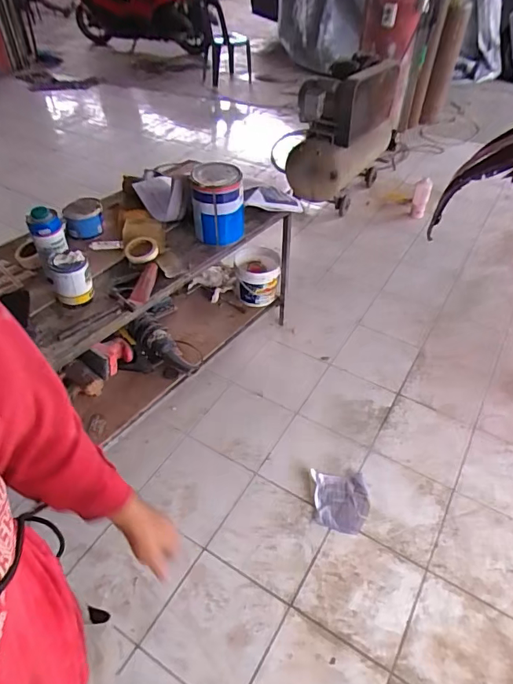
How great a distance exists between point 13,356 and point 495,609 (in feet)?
4.874

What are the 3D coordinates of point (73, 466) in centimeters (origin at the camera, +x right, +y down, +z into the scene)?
(-20.4, 13.8, 51.1)

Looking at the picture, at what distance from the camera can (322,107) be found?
238.3 cm

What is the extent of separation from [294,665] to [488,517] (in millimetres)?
758

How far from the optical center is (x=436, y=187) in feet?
8.478

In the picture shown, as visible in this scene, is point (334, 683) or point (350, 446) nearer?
point (334, 683)

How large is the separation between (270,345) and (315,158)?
3.536ft

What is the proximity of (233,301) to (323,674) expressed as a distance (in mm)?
1337

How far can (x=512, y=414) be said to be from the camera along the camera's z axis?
173.8cm

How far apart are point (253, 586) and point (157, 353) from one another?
84.3 cm

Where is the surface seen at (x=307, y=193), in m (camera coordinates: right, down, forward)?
(0.294, -0.861, 2.663)

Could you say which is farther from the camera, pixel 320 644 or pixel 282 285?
pixel 282 285

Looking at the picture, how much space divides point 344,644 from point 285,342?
3.694ft

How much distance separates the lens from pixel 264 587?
4.363ft

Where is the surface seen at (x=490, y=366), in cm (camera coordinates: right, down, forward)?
(99.4, 10.5, 195.4)

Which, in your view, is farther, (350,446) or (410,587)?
(350,446)

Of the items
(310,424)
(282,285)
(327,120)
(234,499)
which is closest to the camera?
(234,499)

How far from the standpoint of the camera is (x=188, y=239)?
1.518 m

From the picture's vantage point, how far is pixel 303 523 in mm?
1463

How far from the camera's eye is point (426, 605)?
129.0 cm

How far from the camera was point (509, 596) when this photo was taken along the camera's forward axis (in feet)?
4.331

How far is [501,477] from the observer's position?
5.147 ft

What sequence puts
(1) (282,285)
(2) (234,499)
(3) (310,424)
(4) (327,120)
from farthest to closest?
(4) (327,120) → (1) (282,285) → (3) (310,424) → (2) (234,499)
